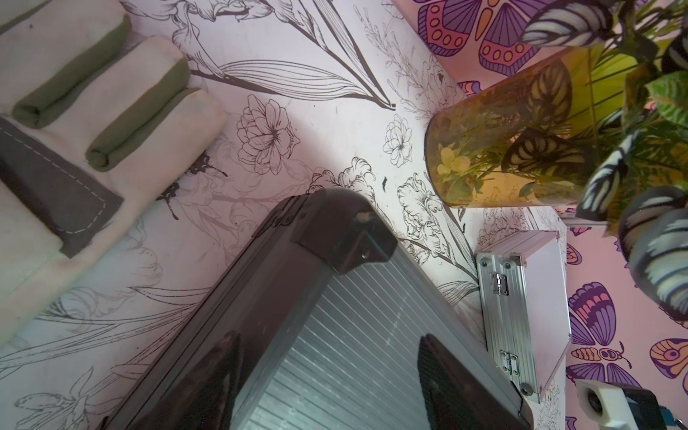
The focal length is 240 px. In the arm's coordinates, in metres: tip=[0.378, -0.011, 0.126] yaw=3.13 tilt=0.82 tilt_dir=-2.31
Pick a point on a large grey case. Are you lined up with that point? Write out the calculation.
Large grey case: pixel (521, 275)
Going straight down, the gripper lands at: (246, 293)
Error right in the image ≈ 0.378 m
Error up in the image ≈ -0.012 m (measured in the arm's xy plane; from this camera angle, the point appears above the landing spot)
Image right, in the arm's axes = (cos(yaw), sin(yaw)) = (cos(3.13), sin(3.13)) = (-1.000, 0.012)
Image up, in the arm's axes = (-sin(yaw), cos(yaw)) = (-0.012, -1.000)
Move = error right * image right + error up * image up = 0.378 * (-1.000, 0.012) + (-0.012) * (-0.012, -1.000) = (-0.378, 0.017) m
Target = tip + move = (0.378, -0.011) + (-0.378, 0.017) = (0.000, 0.006) m
Length of the move = sqrt((-0.378)^2 + 0.017^2) = 0.378 m
Lined up (within 0.02 m)? 0.378 >= 0.02, so no
